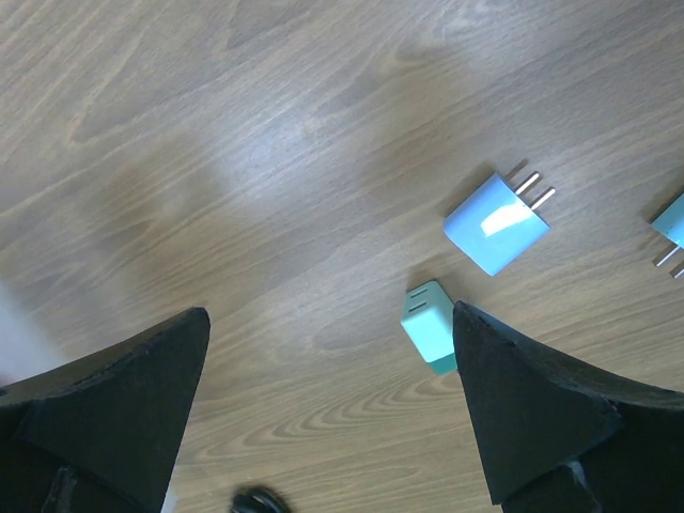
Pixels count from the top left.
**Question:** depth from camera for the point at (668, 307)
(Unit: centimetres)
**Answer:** Around 26.2 centimetres

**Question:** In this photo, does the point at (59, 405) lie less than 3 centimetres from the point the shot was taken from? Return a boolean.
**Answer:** False

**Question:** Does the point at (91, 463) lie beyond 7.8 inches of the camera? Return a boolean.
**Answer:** False

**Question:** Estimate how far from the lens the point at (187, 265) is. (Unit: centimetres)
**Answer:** Around 31.3 centimetres

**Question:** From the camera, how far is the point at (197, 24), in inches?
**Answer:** Around 9.6 inches

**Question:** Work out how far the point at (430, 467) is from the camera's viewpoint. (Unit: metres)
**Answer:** Around 0.352 metres

